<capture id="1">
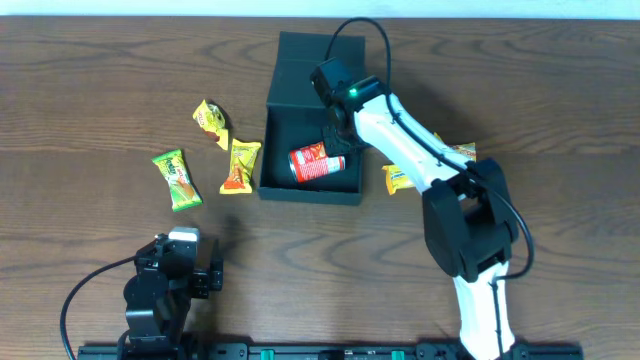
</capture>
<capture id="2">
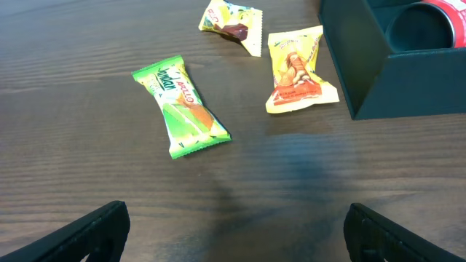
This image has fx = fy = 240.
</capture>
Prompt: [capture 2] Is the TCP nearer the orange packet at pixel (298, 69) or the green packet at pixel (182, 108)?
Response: green packet

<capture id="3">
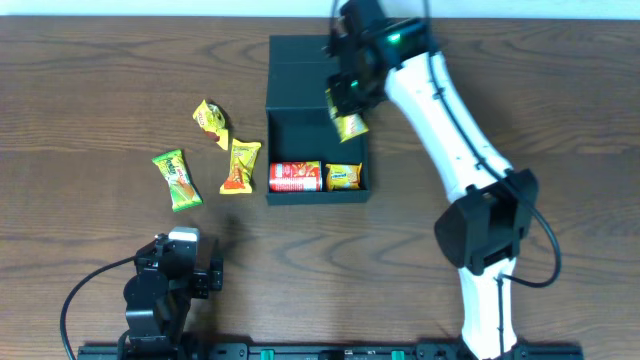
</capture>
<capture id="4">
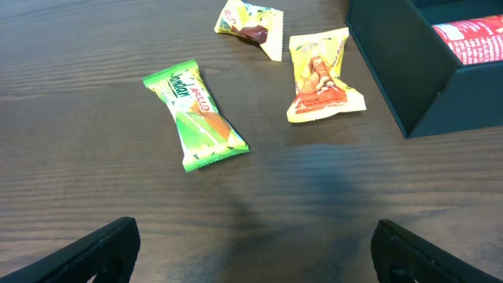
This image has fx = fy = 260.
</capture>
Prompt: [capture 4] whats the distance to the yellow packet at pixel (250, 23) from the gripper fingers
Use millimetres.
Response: 258

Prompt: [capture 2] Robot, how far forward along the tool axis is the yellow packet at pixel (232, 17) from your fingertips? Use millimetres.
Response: 253

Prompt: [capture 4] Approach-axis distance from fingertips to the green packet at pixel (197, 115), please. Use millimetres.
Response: 141

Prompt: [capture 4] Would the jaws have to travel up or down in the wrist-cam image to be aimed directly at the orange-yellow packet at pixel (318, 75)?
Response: up

